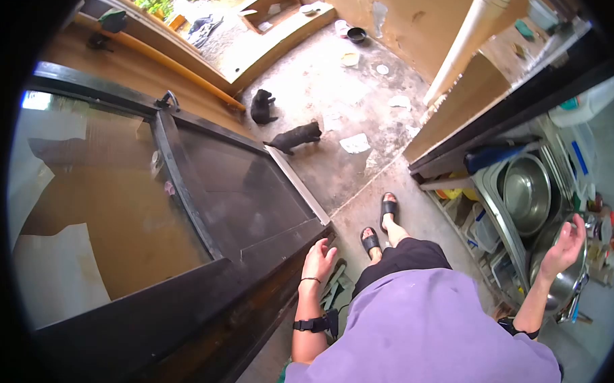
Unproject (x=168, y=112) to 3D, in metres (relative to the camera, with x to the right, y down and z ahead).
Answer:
(-0.455, -0.260, 0.531)

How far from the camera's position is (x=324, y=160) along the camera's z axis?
4.769 feet

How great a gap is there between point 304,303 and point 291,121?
1364 mm

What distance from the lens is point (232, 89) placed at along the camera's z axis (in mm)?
1597

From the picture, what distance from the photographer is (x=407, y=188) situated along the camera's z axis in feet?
4.092

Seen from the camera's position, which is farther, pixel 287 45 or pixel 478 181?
pixel 287 45

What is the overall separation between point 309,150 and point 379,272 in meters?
1.074

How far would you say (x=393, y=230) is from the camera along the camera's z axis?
1.031m

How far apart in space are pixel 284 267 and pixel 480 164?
712mm

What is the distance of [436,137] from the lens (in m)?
0.668

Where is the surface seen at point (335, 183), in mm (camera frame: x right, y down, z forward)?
(193, -59, 1427)

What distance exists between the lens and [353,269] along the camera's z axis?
1.325m

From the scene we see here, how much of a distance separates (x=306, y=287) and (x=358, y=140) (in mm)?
1162

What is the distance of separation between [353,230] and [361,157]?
501 millimetres

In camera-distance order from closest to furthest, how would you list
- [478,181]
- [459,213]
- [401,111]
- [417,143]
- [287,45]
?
[478,181] < [417,143] < [459,213] < [401,111] < [287,45]

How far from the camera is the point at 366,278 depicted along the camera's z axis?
0.617 m

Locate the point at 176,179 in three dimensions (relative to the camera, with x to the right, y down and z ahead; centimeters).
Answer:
(-31.3, -3.2, 42.9)

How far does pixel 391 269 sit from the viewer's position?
0.549 metres

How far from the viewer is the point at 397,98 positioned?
1319 mm

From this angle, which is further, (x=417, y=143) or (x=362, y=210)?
(x=362, y=210)

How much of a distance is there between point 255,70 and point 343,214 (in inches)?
55.29

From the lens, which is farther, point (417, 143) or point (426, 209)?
point (426, 209)

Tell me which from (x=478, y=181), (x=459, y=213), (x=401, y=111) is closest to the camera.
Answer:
(x=478, y=181)
